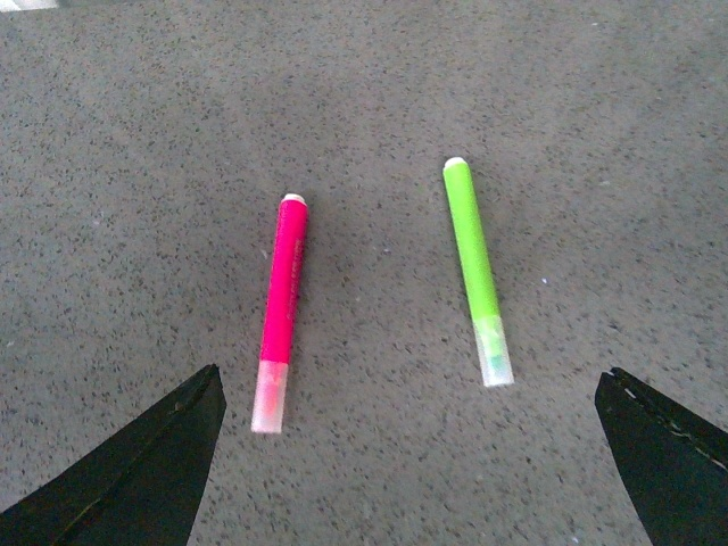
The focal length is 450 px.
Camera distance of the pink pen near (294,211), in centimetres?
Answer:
The pink pen near (294,211) sits about 25.7 cm away.
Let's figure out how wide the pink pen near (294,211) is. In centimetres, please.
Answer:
Best guess: 1.4 cm.
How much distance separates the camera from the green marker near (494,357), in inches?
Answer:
Looks like 9.0 in.
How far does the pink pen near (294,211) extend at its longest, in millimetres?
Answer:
Somewhere around 130 mm.
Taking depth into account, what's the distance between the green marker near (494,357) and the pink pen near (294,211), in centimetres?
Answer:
approx 13.4 cm
